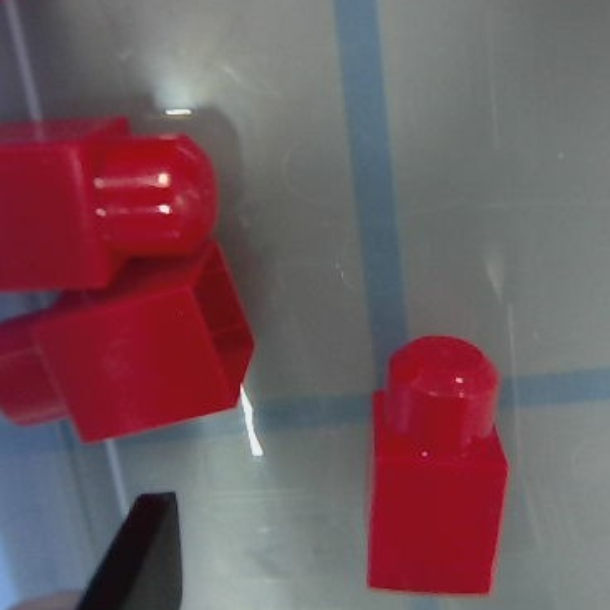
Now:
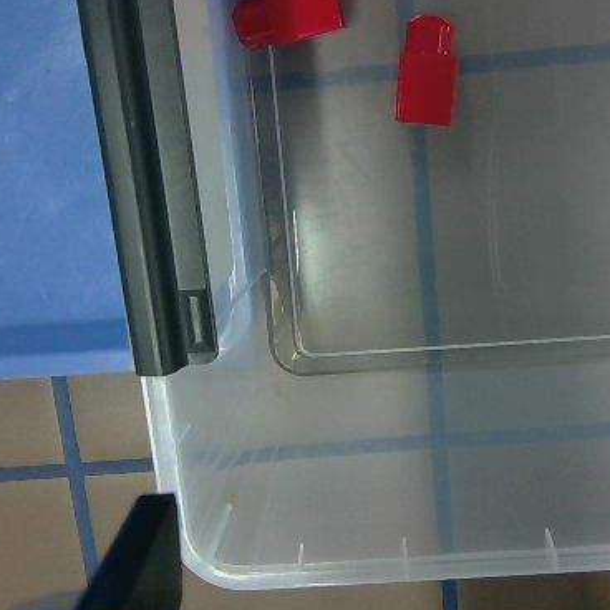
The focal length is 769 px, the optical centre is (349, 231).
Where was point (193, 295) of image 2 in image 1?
out of view
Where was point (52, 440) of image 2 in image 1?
out of view
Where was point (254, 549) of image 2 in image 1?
out of view
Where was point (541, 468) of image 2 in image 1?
out of view
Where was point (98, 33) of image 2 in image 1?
out of view
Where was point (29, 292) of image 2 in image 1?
out of view
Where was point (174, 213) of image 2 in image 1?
out of view
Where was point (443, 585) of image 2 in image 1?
out of view
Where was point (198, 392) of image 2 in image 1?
out of view
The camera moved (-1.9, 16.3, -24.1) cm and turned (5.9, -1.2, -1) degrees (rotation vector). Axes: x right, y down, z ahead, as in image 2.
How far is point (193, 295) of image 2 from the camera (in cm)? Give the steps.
Same point in image 1: out of view, so can't triangulate
Depth by eye ~ 30.3 cm
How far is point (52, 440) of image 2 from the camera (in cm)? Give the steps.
Same point in image 1: out of view, so can't triangulate
Depth by eye ~ 50.3 cm
